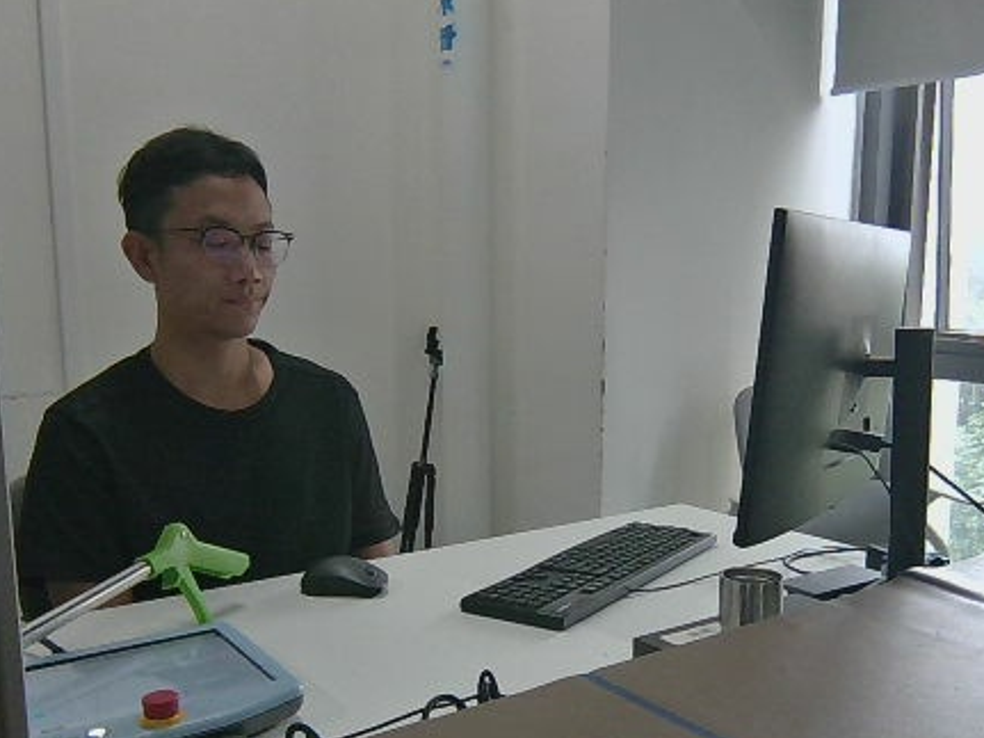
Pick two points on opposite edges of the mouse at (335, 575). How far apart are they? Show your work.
Actual size ≈ 10.1 cm
Edge pixels: (302, 575), (386, 575)
Size in the image = 386 − 302 = 84 px
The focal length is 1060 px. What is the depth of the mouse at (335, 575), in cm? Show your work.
Depth = focal length × actual size ÷ size in the image = 1060 × 10.1 ÷ 84 = 127.5 cm
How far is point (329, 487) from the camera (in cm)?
147.9
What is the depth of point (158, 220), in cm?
133.5
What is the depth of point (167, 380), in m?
1.388
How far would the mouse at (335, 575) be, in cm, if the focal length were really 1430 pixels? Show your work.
Depth = focal length × actual size ÷ size in the image = 1430 × 10.1 ÷ 84 = 171.9 cm
